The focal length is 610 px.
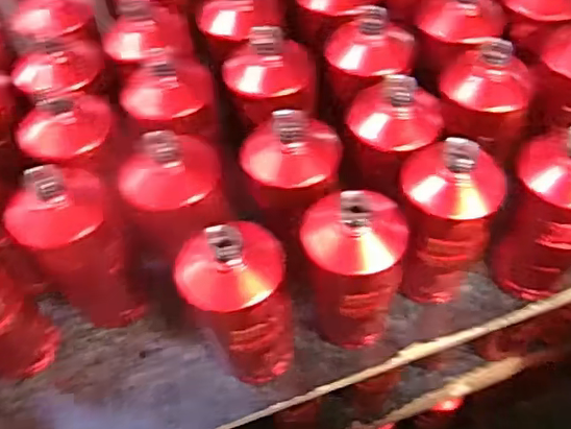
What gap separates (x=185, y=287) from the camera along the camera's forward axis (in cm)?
49.6

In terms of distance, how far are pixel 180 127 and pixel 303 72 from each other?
5.35 inches

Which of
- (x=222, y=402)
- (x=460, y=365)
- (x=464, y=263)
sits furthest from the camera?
(x=460, y=365)

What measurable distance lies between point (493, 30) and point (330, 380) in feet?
1.323

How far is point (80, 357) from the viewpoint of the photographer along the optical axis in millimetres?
651

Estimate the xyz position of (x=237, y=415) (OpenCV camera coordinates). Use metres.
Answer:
(-0.049, 0.206, 0.625)

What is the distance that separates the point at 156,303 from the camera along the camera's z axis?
679mm

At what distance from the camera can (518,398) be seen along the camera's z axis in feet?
3.456

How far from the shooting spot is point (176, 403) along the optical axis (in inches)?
24.66

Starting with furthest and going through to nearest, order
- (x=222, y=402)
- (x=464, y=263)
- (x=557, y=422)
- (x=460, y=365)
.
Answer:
(x=557, y=422), (x=460, y=365), (x=222, y=402), (x=464, y=263)

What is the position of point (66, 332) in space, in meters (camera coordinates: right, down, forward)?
(-0.233, 0.126, 0.661)

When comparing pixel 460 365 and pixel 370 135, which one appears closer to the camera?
pixel 370 135

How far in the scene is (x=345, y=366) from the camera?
0.607 metres

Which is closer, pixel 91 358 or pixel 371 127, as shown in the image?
pixel 371 127

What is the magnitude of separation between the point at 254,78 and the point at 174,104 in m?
0.085

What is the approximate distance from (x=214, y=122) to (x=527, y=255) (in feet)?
1.128

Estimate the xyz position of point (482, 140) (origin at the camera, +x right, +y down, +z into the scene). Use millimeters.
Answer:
(193, -72, 592)

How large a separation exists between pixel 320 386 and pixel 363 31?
357 millimetres

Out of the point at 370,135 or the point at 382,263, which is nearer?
the point at 382,263

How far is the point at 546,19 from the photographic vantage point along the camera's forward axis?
64.0 centimetres

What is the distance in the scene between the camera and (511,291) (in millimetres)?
636

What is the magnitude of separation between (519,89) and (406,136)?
117 millimetres

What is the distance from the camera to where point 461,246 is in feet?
1.778
